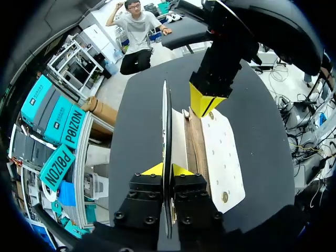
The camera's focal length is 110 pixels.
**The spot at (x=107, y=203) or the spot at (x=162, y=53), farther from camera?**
The spot at (x=162, y=53)

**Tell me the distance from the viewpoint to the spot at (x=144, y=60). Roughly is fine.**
115 centimetres

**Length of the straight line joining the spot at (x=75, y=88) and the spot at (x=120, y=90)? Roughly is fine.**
117 centimetres

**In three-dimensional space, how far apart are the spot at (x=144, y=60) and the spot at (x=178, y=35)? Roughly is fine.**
55 centimetres

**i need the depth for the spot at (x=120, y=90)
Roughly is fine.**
233 centimetres

